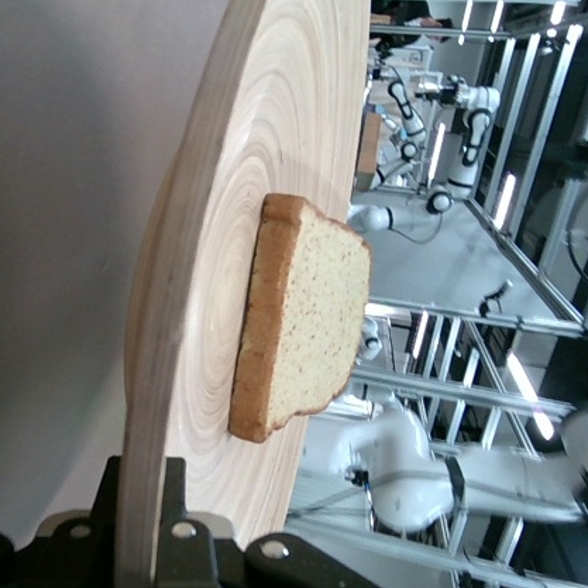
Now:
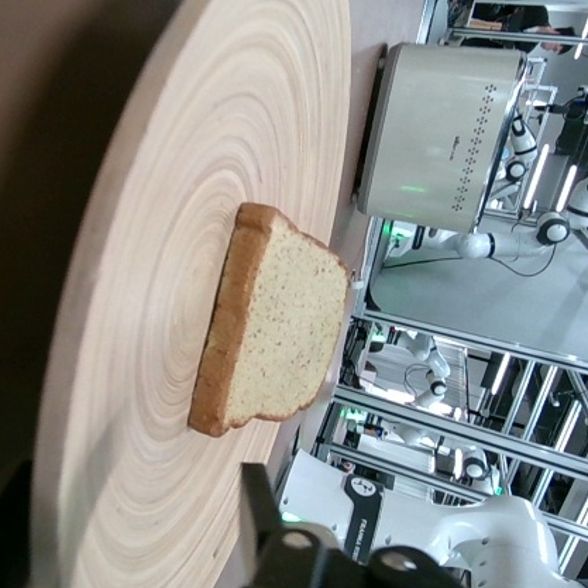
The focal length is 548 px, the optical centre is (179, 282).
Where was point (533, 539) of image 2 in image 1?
[411, 436]
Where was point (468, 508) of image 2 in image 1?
[365, 421]
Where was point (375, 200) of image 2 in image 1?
hidden
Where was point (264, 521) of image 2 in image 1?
on the gripper
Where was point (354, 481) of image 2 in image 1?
hidden
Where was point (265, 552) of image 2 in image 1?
on the gripper
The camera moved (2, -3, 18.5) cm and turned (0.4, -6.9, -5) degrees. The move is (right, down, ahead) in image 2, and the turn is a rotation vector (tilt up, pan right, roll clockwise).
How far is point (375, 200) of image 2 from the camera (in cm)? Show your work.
Match in image 1: hidden, so can't triangulate
Depth by eye ≈ 83.0 cm
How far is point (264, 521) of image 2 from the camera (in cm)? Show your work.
Match in image 1: it moves with the camera, so can't triangulate
Depth by eye ≈ 12.5 cm
